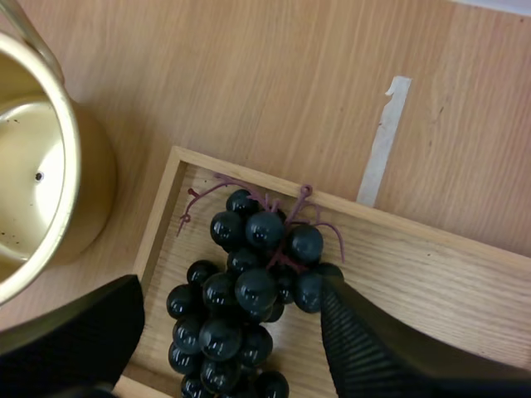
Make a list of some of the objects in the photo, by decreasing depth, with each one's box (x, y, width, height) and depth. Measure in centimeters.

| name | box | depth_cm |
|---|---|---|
| gold metal pot | [0, 0, 116, 305] | 24.4 |
| wooden tray | [116, 147, 415, 251] | 19.6 |
| black grape bunch | [167, 175, 177, 223] | 15.4 |

